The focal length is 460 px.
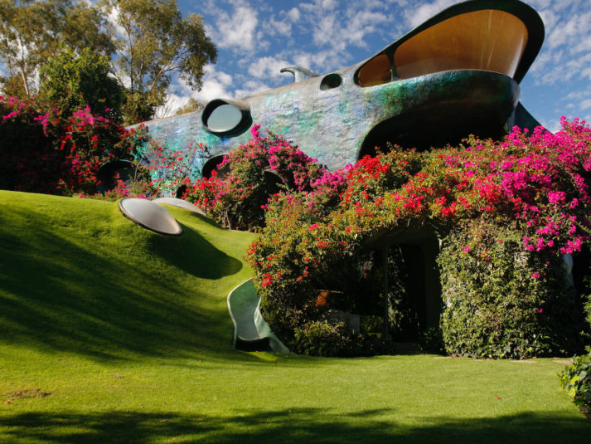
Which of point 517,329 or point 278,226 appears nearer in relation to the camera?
point 517,329

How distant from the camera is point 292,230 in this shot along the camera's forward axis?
8.59 meters

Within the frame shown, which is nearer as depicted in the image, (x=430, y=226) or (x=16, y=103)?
(x=430, y=226)

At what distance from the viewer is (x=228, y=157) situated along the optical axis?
57.5 ft

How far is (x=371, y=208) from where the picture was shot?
8527 mm

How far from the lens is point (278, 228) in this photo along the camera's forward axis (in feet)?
28.7

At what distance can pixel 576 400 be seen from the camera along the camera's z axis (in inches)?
166

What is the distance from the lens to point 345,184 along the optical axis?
1345 cm

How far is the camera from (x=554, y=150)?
810 cm

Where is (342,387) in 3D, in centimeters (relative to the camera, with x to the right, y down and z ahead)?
(54, 189, 525)

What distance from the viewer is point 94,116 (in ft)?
63.6

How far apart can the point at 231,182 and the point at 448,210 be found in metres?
10.1

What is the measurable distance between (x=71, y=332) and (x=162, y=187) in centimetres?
1350

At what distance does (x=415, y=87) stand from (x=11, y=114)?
14638 millimetres

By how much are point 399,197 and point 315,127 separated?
29.1ft

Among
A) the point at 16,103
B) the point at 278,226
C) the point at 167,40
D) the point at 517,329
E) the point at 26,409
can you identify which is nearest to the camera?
the point at 26,409

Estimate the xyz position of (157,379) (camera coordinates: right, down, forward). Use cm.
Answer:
(-158, 180, 525)

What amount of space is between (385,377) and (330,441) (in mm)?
2525

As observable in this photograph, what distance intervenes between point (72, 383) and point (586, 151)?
8.73 metres

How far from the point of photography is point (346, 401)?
15.1 feet

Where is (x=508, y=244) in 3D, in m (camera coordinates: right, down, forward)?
(3.41, 0.36, 7.31)

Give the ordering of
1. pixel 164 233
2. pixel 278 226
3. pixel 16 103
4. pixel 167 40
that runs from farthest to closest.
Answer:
pixel 167 40, pixel 16 103, pixel 164 233, pixel 278 226

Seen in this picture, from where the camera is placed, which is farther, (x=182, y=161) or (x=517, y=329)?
(x=182, y=161)
